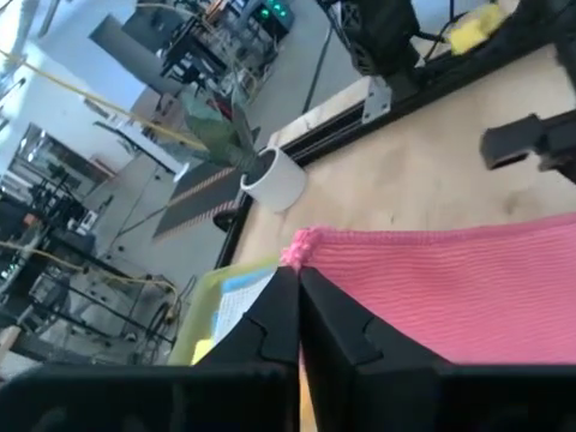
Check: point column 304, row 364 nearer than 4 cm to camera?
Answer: No.
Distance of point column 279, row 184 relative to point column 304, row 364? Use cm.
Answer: ~57.7 cm.
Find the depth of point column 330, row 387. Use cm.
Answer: ~7.3 cm.
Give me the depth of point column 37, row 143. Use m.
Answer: ~4.611 m.
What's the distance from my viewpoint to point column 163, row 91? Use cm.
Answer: ~468.5 cm.
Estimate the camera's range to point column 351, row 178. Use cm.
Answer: ~60.4 cm.
